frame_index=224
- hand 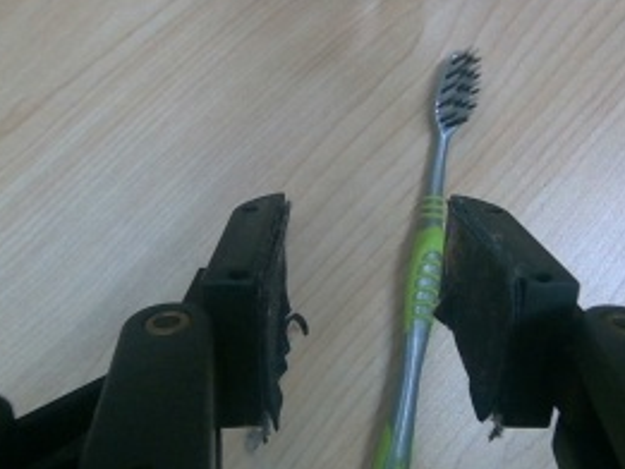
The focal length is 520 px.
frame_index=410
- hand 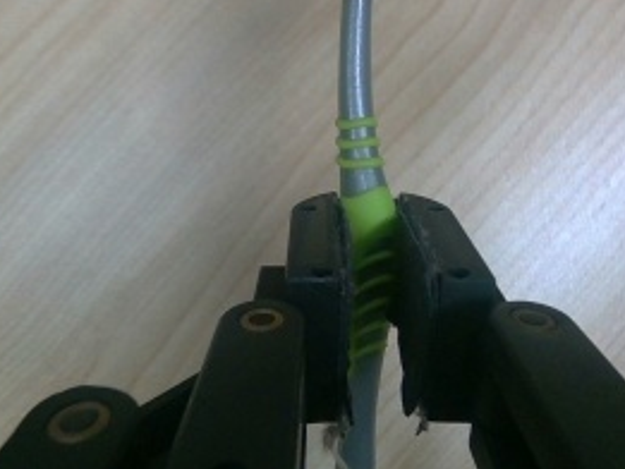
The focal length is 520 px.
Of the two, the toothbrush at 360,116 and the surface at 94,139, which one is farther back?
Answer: The surface at 94,139.
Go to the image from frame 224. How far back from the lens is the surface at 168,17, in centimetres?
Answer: About 21.0 cm.
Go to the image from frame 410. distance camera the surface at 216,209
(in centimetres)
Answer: About 16.1 cm.
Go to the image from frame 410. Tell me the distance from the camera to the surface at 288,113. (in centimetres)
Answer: About 15.9 cm.
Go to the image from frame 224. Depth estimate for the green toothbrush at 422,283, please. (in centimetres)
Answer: About 18.1 cm.
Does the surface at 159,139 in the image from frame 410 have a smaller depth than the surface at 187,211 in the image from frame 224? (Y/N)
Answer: Y.
